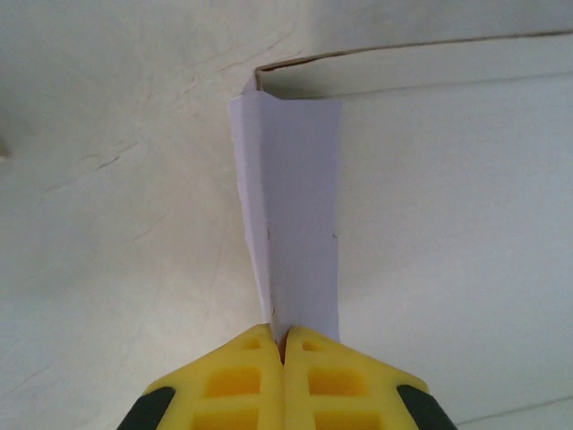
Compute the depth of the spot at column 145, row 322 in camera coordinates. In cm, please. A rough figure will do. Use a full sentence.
The spot at column 145, row 322 has a depth from the camera of 13 centimeters.
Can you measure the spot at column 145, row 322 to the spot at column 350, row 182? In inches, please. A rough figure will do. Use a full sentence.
The straight-line distance between the spot at column 145, row 322 and the spot at column 350, row 182 is 4 inches.
